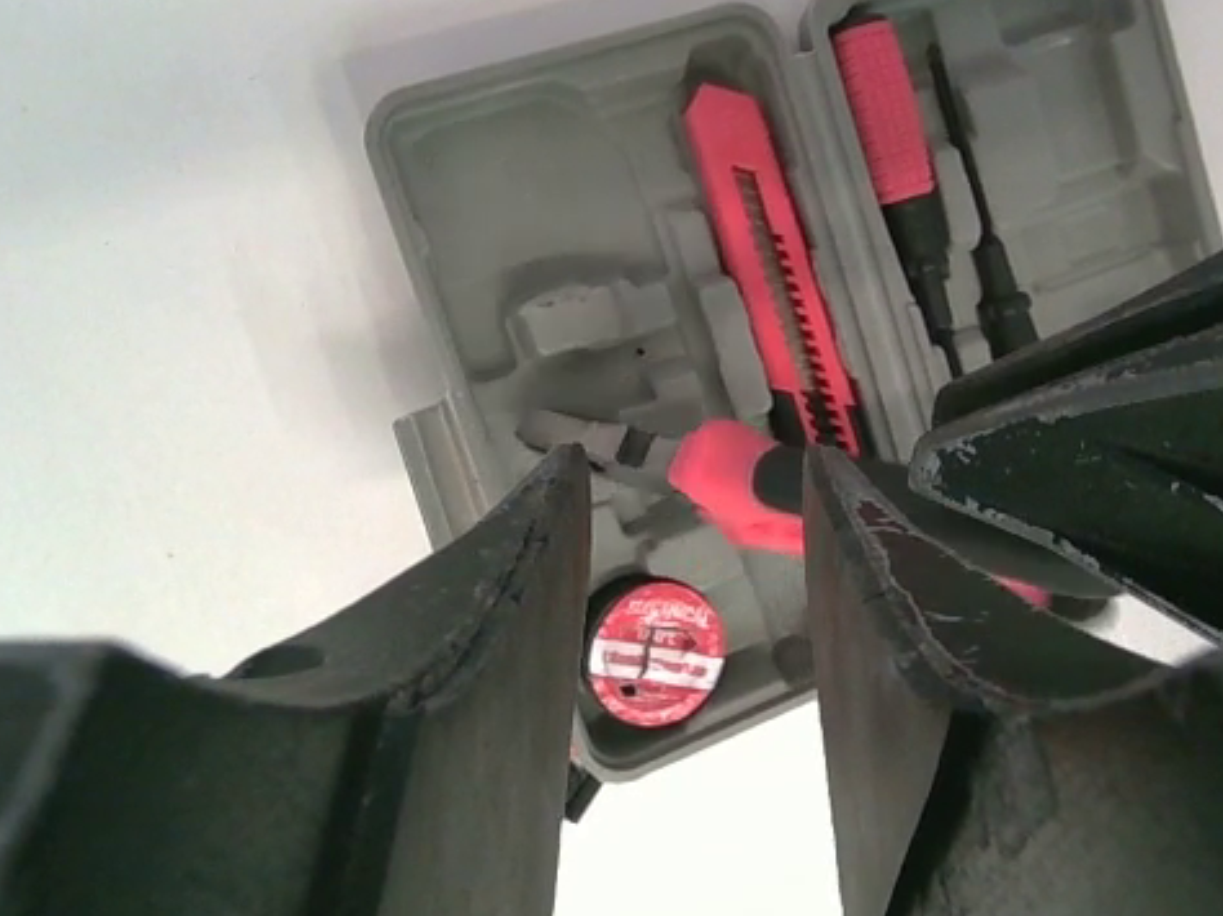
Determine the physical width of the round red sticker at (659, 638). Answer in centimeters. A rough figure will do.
4
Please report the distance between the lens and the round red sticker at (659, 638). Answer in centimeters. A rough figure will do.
29
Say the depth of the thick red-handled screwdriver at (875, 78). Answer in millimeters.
296
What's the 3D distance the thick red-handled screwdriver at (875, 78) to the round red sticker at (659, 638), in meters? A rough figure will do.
0.17
